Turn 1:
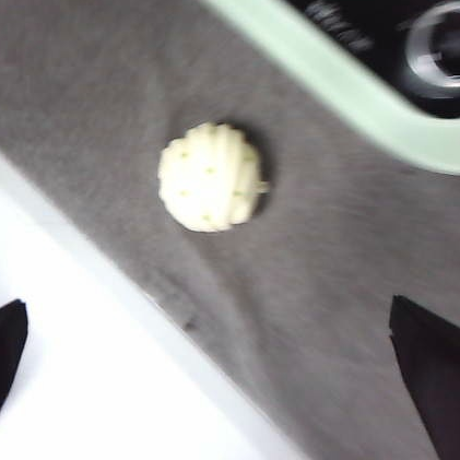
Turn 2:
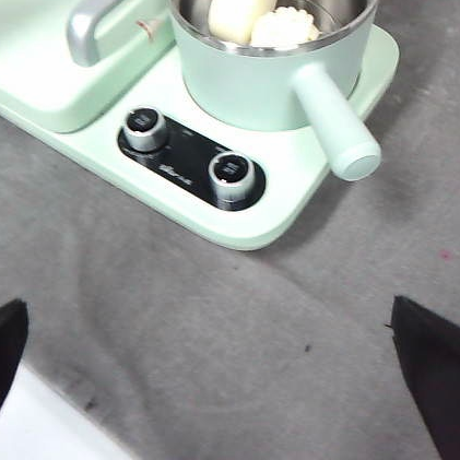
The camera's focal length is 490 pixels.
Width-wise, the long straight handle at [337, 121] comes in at 0.027 m.
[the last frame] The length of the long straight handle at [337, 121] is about 0.086 m.
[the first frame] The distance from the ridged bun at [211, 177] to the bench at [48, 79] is 0.124 m.
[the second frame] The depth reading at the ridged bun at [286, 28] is 0.377 m.
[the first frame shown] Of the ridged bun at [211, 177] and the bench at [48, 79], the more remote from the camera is the bench.
